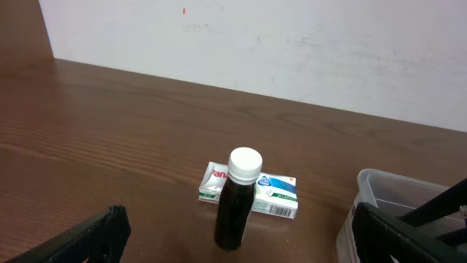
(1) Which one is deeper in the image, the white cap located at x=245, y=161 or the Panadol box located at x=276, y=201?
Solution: the Panadol box
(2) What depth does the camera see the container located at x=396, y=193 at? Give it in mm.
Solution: approx. 245 mm
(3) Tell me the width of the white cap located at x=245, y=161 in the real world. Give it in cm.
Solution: approx. 2.8 cm
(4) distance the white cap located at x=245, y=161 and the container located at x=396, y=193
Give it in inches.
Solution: approx. 6.6 in
